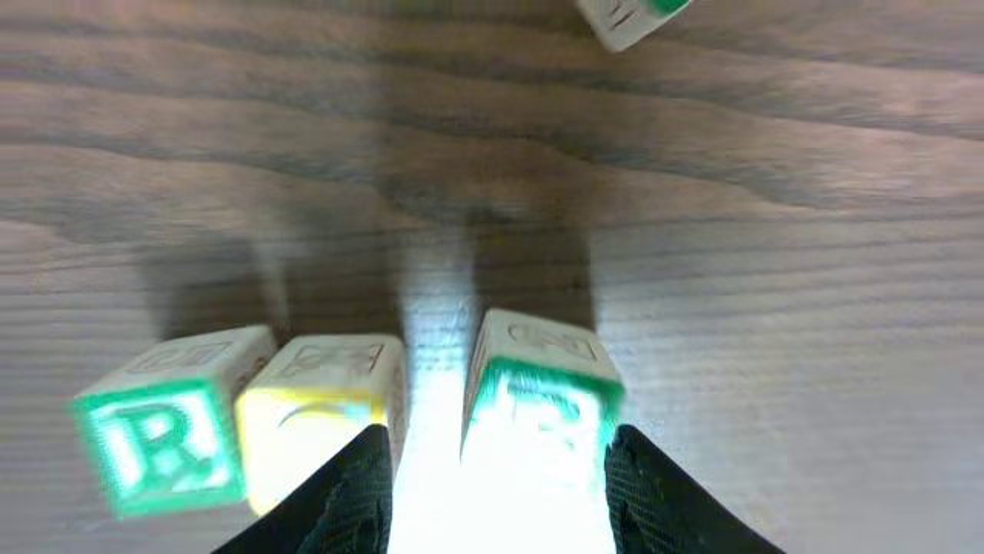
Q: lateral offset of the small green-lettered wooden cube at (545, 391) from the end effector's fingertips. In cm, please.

1.1 cm to the right or so.

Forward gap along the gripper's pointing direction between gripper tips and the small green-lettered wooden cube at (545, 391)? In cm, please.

1.2 cm.

